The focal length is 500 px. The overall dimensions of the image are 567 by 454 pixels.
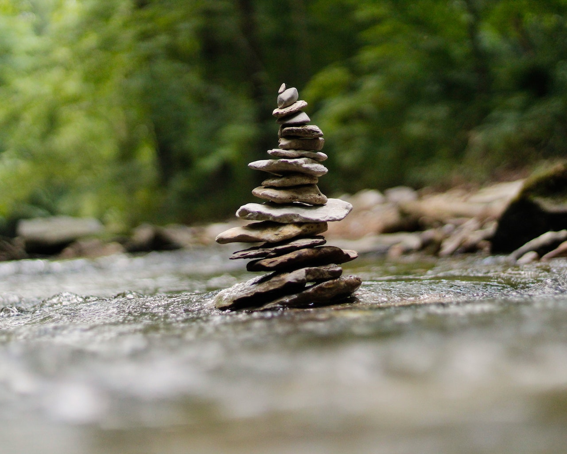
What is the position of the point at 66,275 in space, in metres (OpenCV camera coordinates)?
(-2.99, 0.67, 6.87)

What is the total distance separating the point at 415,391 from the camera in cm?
146

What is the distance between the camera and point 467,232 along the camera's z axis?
251 inches

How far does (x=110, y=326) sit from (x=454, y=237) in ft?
16.1

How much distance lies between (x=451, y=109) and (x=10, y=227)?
15.1m

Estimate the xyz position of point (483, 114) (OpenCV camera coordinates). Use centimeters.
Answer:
(441, -248, 1100)

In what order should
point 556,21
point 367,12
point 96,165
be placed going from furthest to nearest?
point 96,165
point 367,12
point 556,21

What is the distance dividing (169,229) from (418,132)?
6.30 meters

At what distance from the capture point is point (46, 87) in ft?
47.2

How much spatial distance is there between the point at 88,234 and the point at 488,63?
9.85 m

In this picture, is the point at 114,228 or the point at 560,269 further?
the point at 114,228

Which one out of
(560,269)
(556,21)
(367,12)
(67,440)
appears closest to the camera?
(67,440)

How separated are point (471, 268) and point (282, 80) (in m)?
13.4

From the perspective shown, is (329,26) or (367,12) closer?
(367,12)

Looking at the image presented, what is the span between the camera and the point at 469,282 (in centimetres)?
365

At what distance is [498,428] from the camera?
1.27 meters

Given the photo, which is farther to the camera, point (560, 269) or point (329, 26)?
point (329, 26)

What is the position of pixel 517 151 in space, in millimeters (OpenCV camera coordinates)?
(4346, -1402, 9266)

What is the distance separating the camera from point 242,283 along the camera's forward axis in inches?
134

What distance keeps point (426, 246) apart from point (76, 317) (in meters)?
4.60

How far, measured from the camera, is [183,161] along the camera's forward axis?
17406 millimetres

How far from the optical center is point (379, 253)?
6918mm

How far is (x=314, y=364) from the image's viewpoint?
171 centimetres
